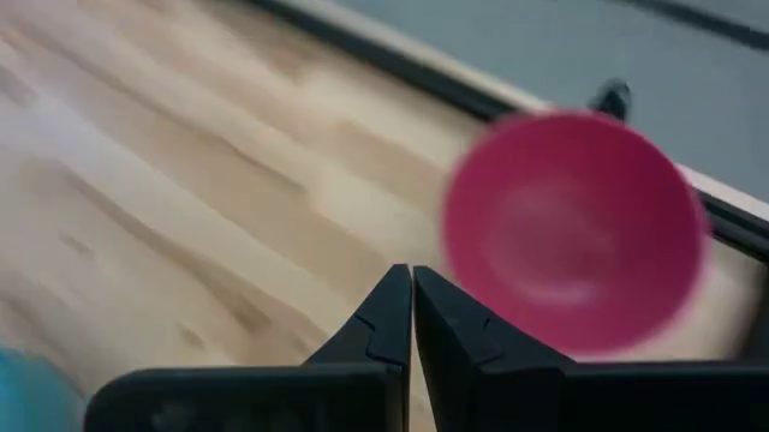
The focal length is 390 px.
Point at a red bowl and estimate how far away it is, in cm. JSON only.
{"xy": [574, 238], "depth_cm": 29.0}
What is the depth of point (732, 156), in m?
1.172
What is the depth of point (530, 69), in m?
1.350
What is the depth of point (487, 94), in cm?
33.2
